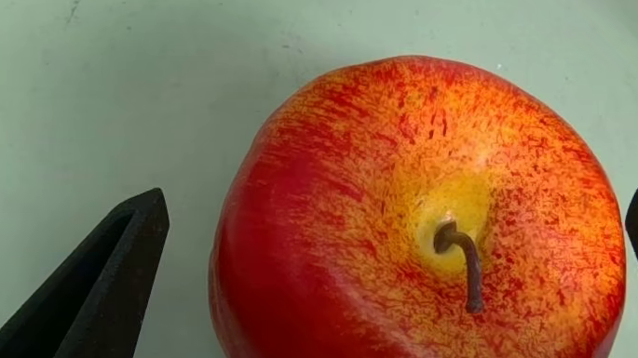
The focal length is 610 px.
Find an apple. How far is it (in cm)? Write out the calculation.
Location: (413, 266)
Edges: (230, 187), (608, 355)
Apparent size = √((608 − 230)² + (355 − 187)²) = 414 px
True size ≈ 6.8 cm
Depth = focal length × true size / apparent size = 610 × 6.8 / 414 = 10.0 cm
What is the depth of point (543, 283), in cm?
9.6
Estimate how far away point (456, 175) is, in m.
0.099
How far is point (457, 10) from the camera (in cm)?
18.2
